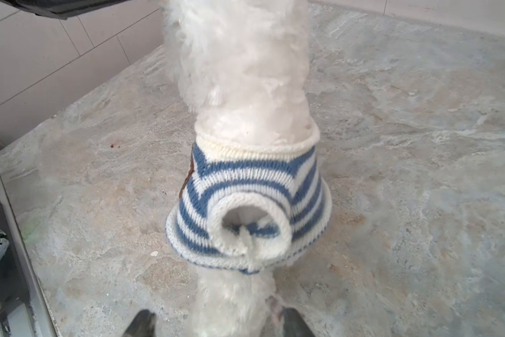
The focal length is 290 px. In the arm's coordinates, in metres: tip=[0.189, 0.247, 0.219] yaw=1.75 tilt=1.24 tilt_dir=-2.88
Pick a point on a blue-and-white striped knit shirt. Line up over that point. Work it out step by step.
Blue-and-white striped knit shirt: pixel (274, 185)
Going straight down, the gripper lands: below the picture
Gap right in the picture ≈ 0.029 m
Gap up in the picture ≈ 0.078 m
Picture right, in the arm's axes = (cos(yaw), sin(yaw)) = (cos(1.75), sin(1.75)) = (-0.178, 0.984)
Picture up, in the arm's axes = (-sin(yaw), cos(yaw)) = (-0.984, -0.178)
Move = gap right * picture right + gap up * picture up = 0.029 * (-0.178, 0.984) + 0.078 * (-0.984, -0.178) = (-0.082, 0.015) m
Target = tip + move = (0.189, 0.247) + (-0.082, 0.015) = (0.107, 0.262) m
Length of the move = sqrt((-0.082)^2 + 0.015^2) = 0.083 m
Lined up before the move (within 0.02 m)? 0.083 >= 0.02, so no
